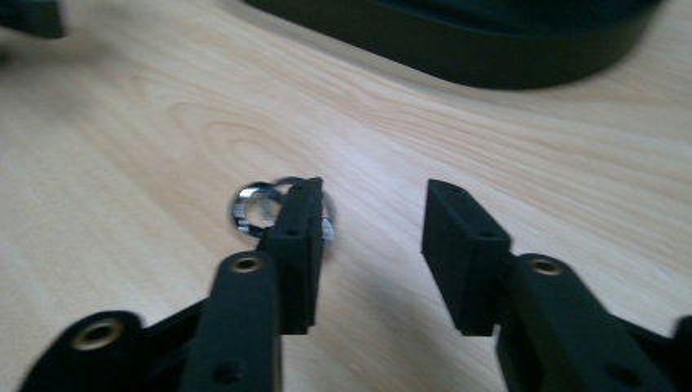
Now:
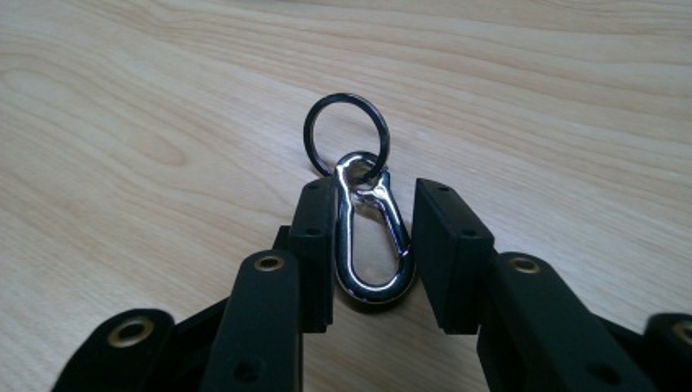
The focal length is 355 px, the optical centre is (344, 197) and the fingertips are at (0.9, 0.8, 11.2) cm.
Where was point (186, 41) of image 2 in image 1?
[395, 132]
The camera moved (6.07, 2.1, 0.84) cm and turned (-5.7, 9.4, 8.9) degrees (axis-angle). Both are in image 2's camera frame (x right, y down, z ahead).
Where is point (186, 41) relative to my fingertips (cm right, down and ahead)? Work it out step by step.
In image 1: (395, 132)
Lens distortion: small
Without the rotation = (395, 132) rotated by (5.7, -9.4, -8.9) degrees = (324, 93)
Disparity in x = 324 - 186 = 138 px
Pixels from centre = 324 - 344 = -20 px
Depth = (focal length * move right - pixels from centre * move ahead) / disparity = (355 * 6.07 - (-20) * 0.84) / 138 = (2154.85 - (-16.8)) / 138 = 2171.65 / 138 = 15.7 cm
Right of the camera = (x - centre x) * depth / focal length = (186 - 344) * 15.7 / 355 = -7.0 cm
Down from the camera = (y - centre y) * depth / focal length = (41 - 197) * 15.7 / 355 = -6.9 cm
Offset = (right, down, depth) - fingertips = (-7.0, -6.9, 15.7) - (0.9, 0.8, 11.2) = (-7.9, -7.7, 4.5) cm
Between the fingers? no
